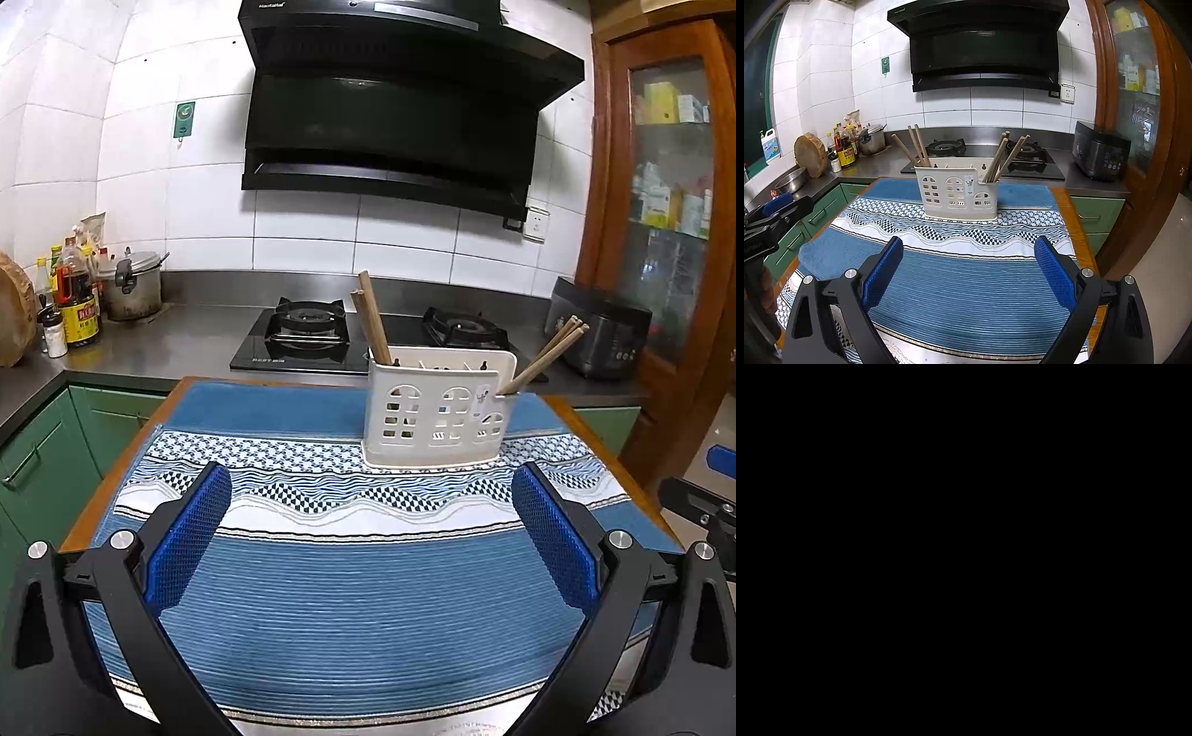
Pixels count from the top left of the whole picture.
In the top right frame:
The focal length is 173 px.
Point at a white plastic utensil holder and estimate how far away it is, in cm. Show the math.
Pixel: (958, 193)
Opposite edges: (919, 189), (997, 189)
Size in pixels = 997 - 919 = 78 px
Real size ≈ 18.5 cm
Distance = focal length · real size / size in pixels = 173 · 18.5 / 78 = 41.0 cm
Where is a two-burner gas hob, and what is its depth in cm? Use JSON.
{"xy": [972, 151], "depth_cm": 97.2}
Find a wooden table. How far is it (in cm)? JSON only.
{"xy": [1066, 213], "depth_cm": 43.7}
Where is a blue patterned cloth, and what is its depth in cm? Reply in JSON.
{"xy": [968, 274], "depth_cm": 29.5}
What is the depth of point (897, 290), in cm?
26.3
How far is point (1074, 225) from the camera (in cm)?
39.2
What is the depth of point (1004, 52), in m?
0.713
